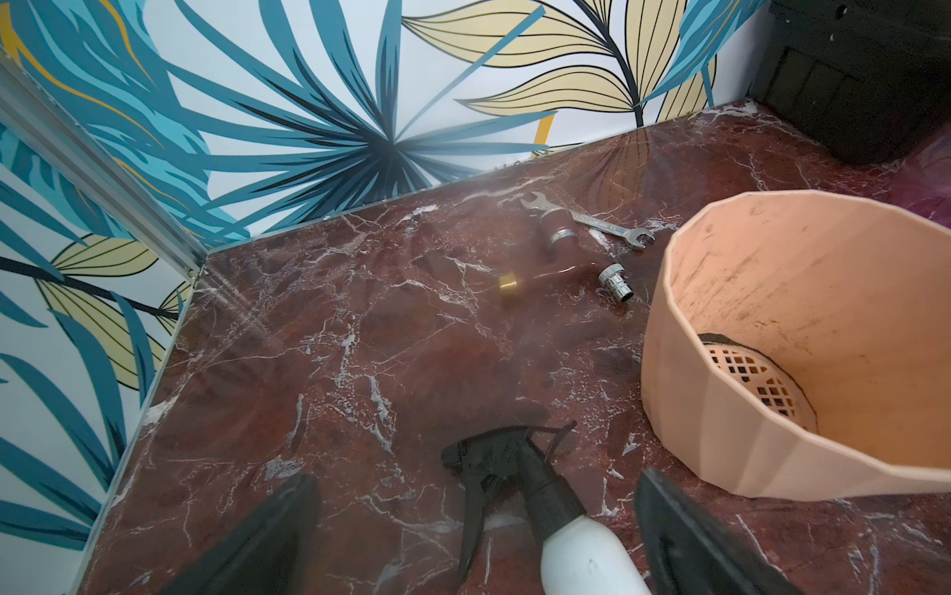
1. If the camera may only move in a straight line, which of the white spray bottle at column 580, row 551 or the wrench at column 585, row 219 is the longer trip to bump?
The wrench
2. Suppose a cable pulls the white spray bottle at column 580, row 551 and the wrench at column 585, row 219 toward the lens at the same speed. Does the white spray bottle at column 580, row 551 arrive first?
Yes
